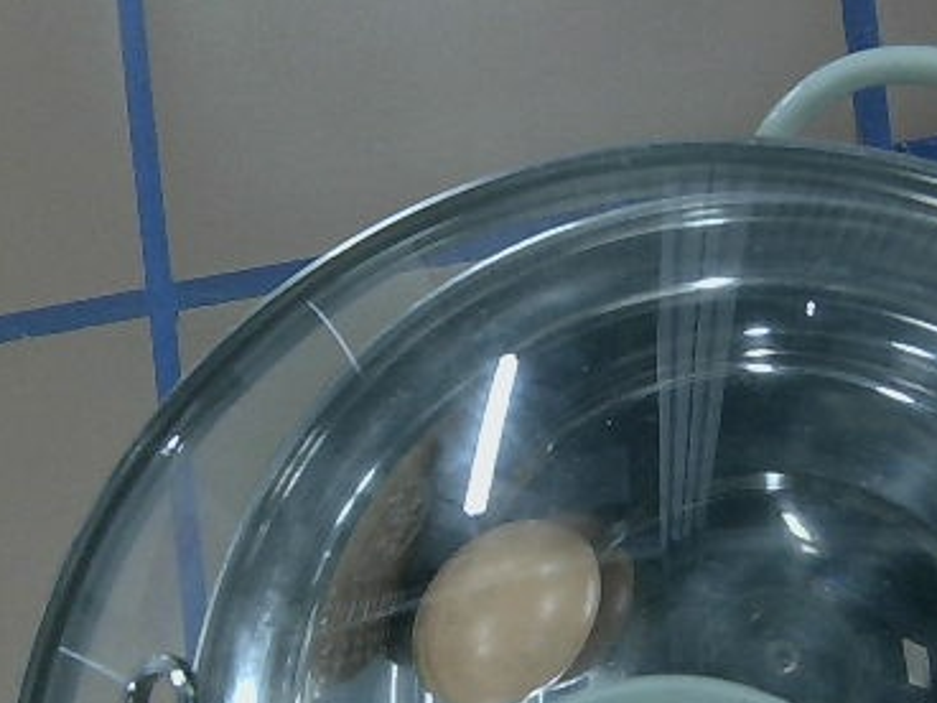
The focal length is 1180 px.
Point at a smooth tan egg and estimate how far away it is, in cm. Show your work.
Location: (513, 607)
Edges: (416, 660), (600, 568)
Span in pixels = sqrt((600 - 416)^2 + (660 - 568)^2) = 206 px
True span: about 5.4 cm
Depth = focal length * true span / span in pixels = 1180 * 5.4 / 206 = 30.9 cm
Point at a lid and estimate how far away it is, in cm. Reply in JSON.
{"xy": [846, 434], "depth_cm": 26.7}
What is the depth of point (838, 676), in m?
0.312
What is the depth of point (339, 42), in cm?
39.3
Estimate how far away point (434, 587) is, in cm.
28.8
